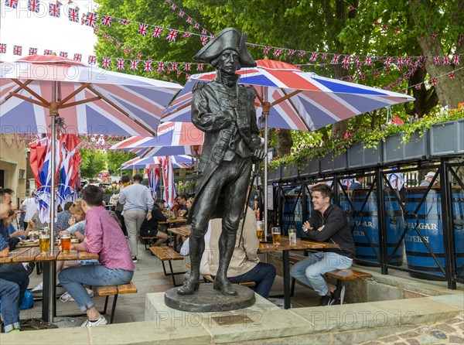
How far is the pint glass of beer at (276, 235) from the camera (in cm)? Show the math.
Edges: (275, 226), (277, 243)
Real size ≈ 20.1 cm
Size in pixels = √((277 - 275)² + (243 - 226)²) = 17 px
Focal length ≈ 470 px
Distance from the camera = focal length · real size / size in pixels = 470 · 20.1 / 17 = 555.7 cm
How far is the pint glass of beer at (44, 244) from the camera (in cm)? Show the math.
Edges: (44, 233), (44, 253)
Real size ≈ 20.1 cm
Size in pixels = 253 - 233 = 20 px
Distance from the camera = focal length · real size / size in pixels = 470 · 20.1 / 20 = 472.4 cm
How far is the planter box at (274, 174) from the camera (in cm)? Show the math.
Edges: (274, 168), (274, 181)
Real size ≈ 29.1 cm
Size in pixels = 181 - 168 = 13 px
Distance from the camera = focal length · real size / size in pixels = 470 · 29.1 / 13 = 1052.1 cm
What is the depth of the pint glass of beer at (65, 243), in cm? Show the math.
Edges: (65, 234), (65, 252)
Real size ≈ 18.4 cm
Size in pixels = 252 - 234 = 18 px
Distance from the camera = focal length · real size / size in pixels = 470 · 18.4 / 18 = 480.4 cm
